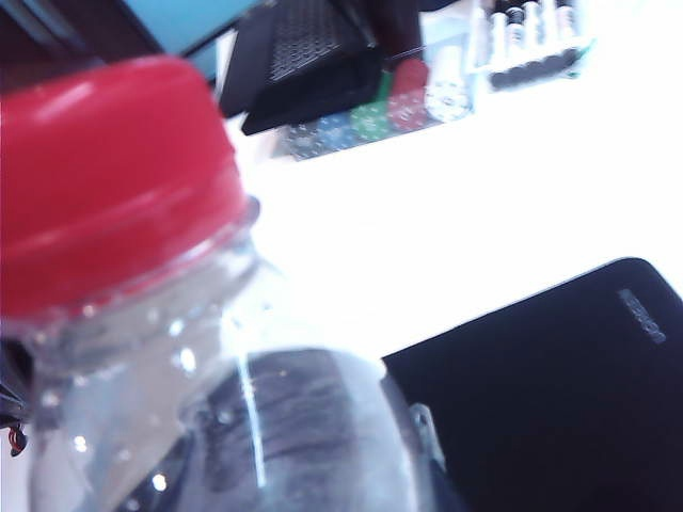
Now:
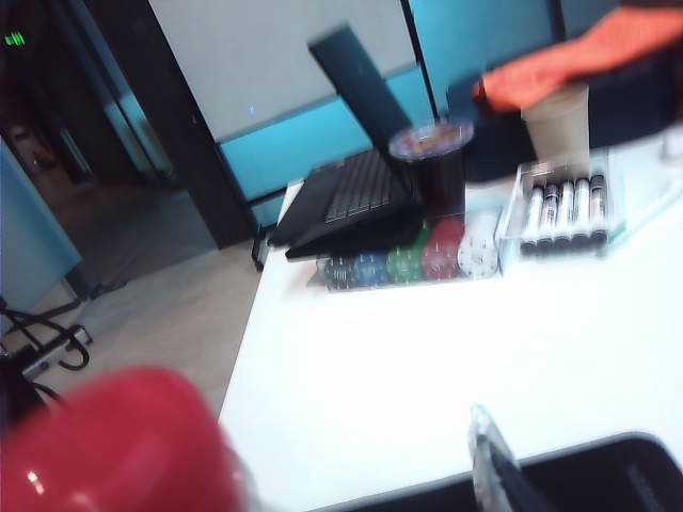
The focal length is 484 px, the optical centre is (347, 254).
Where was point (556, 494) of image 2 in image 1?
[551, 323]
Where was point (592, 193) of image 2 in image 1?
[558, 6]
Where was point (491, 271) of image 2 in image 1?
[462, 110]
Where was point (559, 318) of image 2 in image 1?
[536, 151]
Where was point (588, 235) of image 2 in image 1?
[560, 54]
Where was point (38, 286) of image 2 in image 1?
out of view
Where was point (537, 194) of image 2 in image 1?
[499, 13]
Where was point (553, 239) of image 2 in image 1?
[523, 65]
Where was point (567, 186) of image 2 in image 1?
[530, 1]
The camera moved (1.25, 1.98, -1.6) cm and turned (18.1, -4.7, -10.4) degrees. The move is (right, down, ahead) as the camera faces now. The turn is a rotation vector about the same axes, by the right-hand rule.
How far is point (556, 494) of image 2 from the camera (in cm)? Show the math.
Same point in image 1: (551, 323)
Lens distortion: small
With the camera's turn undone = (551, 323) rotated by (-18.1, 4.7, 10.4) degrees = (594, 546)
Shift in y = 546 − 494 = 52 px
Pixels from centre = 546 − 254 = 292 px
Depth = (focal length × move down − pixels from centre × move ahead) ÷ shift = (484 × 1.98 − 292 × (-1.6)) ÷ 52 = (958.32 − (-467.2)) ÷ 52 = 1425.52 ÷ 52 = 27.4 cm
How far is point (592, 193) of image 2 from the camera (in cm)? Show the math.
Same point in image 1: (558, 6)
Lens distortion: small
With the camera's turn undone = (558, 6) rotated by (-18.1, 4.7, 10.4) degrees = (612, 212)
Shift in x = 612 − 592 = 20 px
Pixels from centre = 612 − 347 = 265 px
Depth = (focal length × move right − pixels from centre × move ahead) ÷ shift = (484 × 1.25 − 265 × (-1.6)) ÷ 20 = (605 − (-424)) ÷ 20 = 1029 ÷ 20 = 51.5 cm
